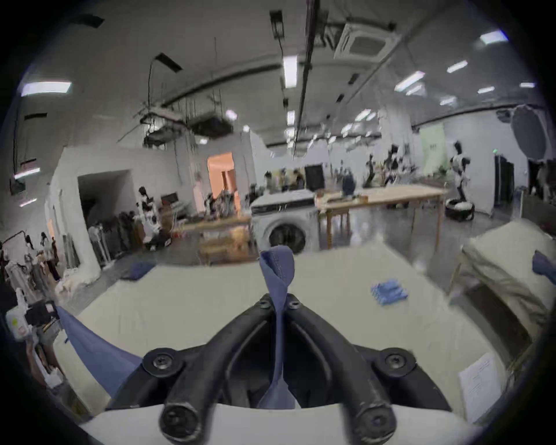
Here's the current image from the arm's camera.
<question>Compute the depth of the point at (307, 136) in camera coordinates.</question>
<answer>7.70 m.</answer>
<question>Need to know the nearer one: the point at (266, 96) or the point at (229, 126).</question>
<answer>The point at (229, 126).</answer>
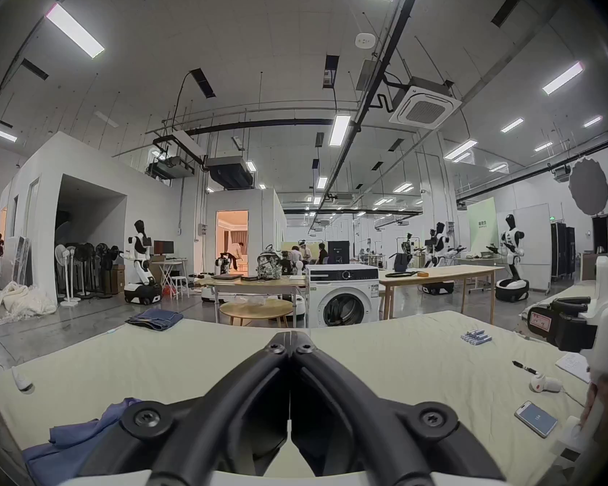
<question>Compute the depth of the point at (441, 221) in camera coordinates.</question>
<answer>5.94 m.</answer>
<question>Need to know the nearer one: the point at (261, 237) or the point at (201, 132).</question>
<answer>The point at (201, 132).</answer>
